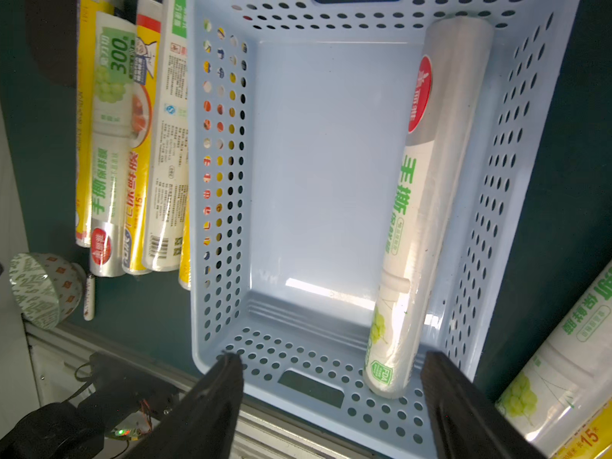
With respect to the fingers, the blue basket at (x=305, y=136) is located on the left.
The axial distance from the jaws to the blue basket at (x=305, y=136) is 215 millimeters.
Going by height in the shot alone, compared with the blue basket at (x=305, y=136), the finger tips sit lower.
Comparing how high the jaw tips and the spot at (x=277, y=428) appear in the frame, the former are higher.
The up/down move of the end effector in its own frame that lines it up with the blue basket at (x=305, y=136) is 46 millimeters up.
